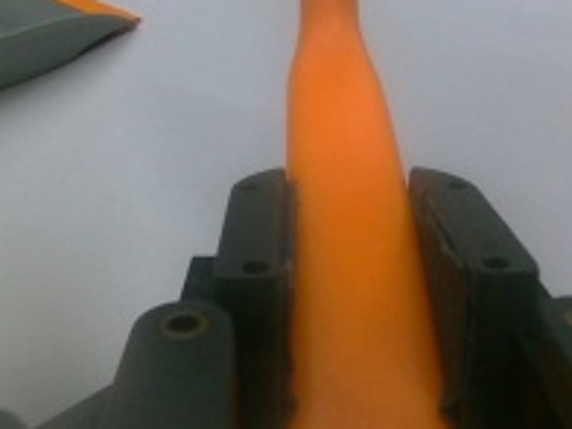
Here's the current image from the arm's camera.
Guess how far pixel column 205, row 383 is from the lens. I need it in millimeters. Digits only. 61
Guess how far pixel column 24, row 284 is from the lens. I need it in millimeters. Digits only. 186
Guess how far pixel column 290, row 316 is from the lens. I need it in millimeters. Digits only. 81
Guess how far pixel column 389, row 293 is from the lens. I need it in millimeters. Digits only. 85
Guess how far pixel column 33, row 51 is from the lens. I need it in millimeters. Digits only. 248
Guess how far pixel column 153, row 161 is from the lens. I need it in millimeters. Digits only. 222
